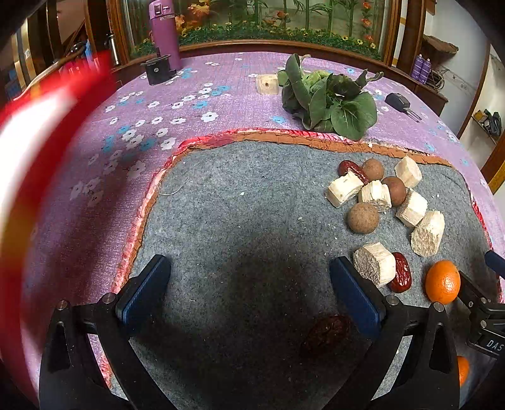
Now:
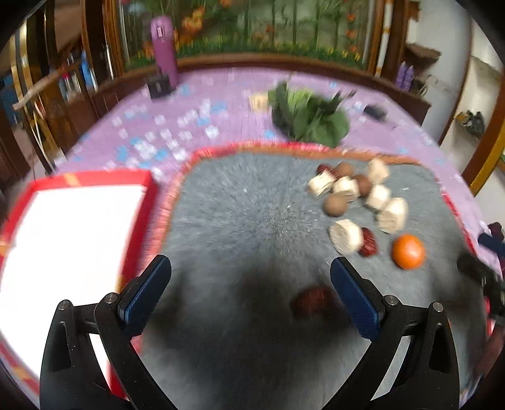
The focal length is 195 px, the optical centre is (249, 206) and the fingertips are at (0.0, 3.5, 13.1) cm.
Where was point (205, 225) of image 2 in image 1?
[186, 242]
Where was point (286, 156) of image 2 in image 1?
[299, 147]
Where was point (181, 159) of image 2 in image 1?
[169, 150]
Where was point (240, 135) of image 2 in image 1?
[243, 120]
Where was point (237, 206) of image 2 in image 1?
[229, 216]
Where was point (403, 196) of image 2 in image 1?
[438, 208]
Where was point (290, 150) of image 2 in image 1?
[304, 139]
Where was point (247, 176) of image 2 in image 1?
[247, 173]
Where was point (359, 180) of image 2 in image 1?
[391, 185]
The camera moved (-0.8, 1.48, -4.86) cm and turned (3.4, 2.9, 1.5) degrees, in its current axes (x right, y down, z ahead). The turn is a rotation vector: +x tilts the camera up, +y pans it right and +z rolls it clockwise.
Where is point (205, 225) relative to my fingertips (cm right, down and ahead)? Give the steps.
Same point in image 1: (186, 242)
Lens distortion: small
With the camera's turn undone = (186, 242) rotated by (-3.4, -2.9, -1.5) degrees = (175, 257)
Parallax in y = 257 - 225 = 32 px
Pixels from centre = 257 - 206 = 51 px
Depth = (focal length × move down - pixels from centre × move ahead) / parallax = (195 × 1.48 - 51 × (-4.86)) / 32 = (288.6 - (-247.86)) / 32 = 536.46 / 32 = 16.8 cm
Right of the camera = (x - centre x) × depth / focal length = (205 - 249) × 16.8 / 195 = -3.8 cm
Down from the camera = (y - centre y) × depth / focal length = (225 - 206) × 16.8 / 195 = 1.6 cm
Offset = (right, down, depth) - fingertips = (-3.8, 1.6, 16.8) - (0.0, 3.5, 13.1) = (-3.8, -1.9, 3.7) cm
Between the fingers? no
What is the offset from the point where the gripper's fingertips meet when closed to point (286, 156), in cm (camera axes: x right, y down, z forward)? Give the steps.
Same point in image 1: (299, 147)
Lens distortion: small
With the camera's turn undone = (299, 147) rotated by (-3.4, -2.9, -1.5) degrees = (287, 159)
Parallax in y = 159 - 156 = 3 px, too small to triangulate
Estimated depth ≈ 21.8 cm
Right of the camera ≈ 4.3 cm
Down from the camera ≈ -5.8 cm
Offset = (right, down, depth) - fingertips = (4.3, -5.8, 21.8) - (0.0, 3.5, 13.1) = (4.3, -9.3, 8.7) cm
Between the fingers? no
